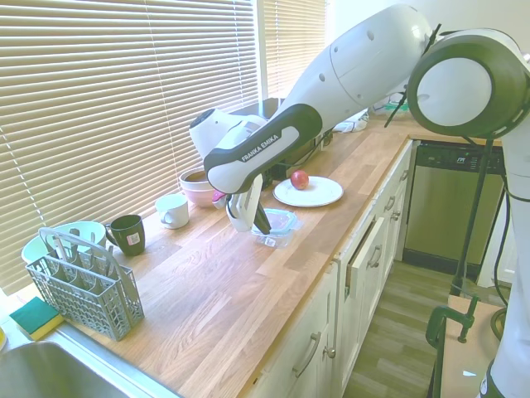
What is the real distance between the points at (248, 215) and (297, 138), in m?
0.29
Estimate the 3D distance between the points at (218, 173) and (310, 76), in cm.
22.6
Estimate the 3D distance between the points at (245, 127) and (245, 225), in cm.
22.0
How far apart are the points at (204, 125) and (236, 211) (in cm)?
19.2
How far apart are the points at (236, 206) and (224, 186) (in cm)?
12.3
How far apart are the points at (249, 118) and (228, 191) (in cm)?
15.8
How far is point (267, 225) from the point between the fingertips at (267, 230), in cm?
2.6
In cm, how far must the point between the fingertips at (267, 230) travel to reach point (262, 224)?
3.7
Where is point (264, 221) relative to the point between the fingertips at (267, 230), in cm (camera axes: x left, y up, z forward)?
0.7, 2.4, -3.2
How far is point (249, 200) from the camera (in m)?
0.77
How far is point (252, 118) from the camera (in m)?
0.65
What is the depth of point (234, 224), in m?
0.73
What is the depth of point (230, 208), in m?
0.70
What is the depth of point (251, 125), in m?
0.63
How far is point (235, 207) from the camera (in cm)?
71.0
